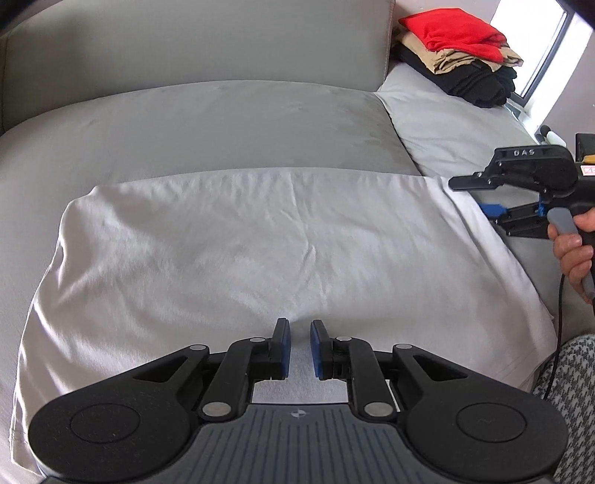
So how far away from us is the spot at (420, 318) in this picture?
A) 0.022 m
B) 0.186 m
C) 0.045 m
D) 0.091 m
B
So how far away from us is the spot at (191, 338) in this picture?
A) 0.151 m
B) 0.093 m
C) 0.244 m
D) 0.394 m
A
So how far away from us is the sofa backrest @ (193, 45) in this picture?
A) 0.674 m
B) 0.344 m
B
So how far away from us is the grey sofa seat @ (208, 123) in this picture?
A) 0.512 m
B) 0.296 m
B
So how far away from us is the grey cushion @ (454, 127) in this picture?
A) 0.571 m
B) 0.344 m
B
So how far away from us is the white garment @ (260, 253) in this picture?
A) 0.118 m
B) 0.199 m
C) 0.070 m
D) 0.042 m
B
